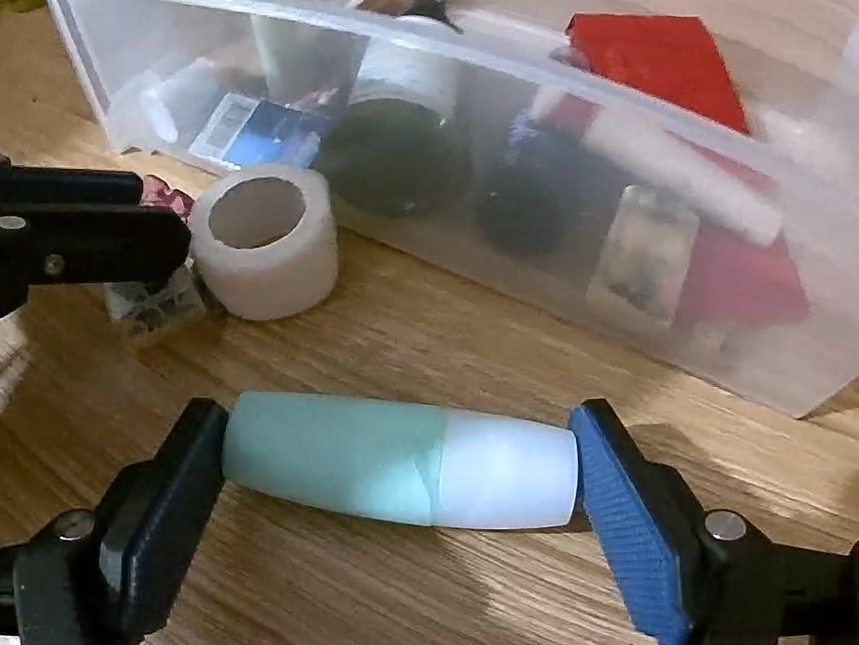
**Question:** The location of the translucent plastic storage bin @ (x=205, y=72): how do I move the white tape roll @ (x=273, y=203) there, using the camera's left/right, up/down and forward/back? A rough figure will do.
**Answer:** left: 2 cm, up: 4 cm, back: 1 cm

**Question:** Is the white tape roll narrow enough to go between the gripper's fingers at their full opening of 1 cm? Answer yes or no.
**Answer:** no

